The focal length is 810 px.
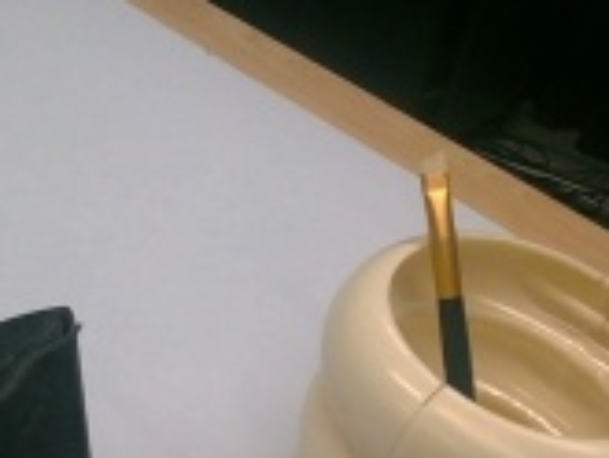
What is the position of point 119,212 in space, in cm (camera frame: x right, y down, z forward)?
(-8.6, -0.7, 38.4)

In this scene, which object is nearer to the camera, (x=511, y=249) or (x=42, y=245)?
(x=511, y=249)

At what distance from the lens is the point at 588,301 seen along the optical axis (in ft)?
0.787

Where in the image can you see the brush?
(444, 289)

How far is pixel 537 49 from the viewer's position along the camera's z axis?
2028 millimetres

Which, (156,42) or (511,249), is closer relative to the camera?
(511,249)

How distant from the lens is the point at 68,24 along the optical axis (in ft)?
1.780

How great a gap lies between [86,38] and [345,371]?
397 millimetres

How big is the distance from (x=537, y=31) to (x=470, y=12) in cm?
47.1

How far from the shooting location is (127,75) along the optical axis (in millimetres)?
498

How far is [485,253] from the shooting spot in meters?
0.242

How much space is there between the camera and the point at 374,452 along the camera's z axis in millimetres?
188

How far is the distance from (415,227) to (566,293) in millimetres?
181

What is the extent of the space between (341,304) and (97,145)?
252 millimetres

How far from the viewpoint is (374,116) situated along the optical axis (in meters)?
0.568

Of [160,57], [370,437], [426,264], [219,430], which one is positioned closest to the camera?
[370,437]

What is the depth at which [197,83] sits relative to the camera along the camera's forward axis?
0.512m

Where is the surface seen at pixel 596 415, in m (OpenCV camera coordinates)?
(0.092, 0.059, 0.244)
